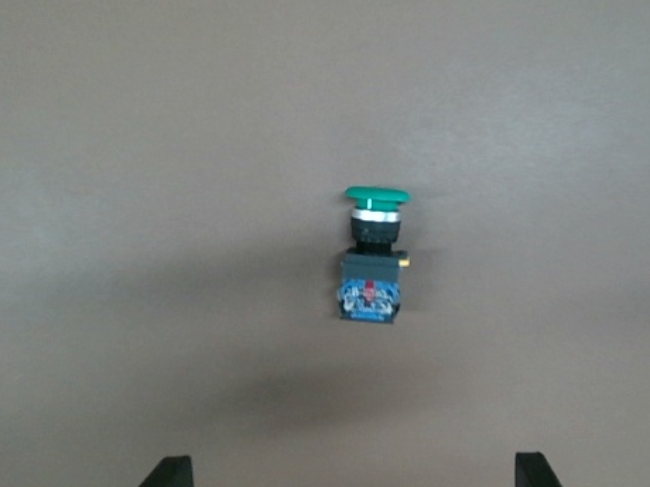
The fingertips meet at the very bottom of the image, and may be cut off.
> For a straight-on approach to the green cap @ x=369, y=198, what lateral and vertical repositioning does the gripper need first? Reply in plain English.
Adjust 0mm to the right and 80mm up.
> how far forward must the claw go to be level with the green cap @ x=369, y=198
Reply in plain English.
Roughly 156mm ahead of the tips.
